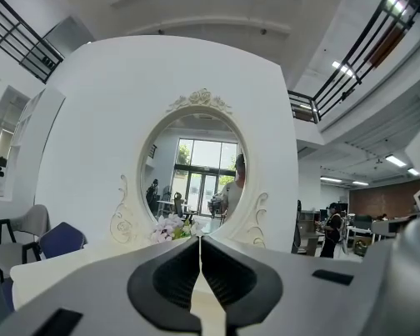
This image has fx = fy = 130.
Euclidean distance the surface at [152, 83] to the surface at [200, 205] (meters):
0.723
the surface at [106, 248] distance from lens (meters):
0.355
Distance (the surface at [106, 248], the surface at [303, 135]) (meters):
2.932
the surface at [152, 83] camera distance (meters):
0.624
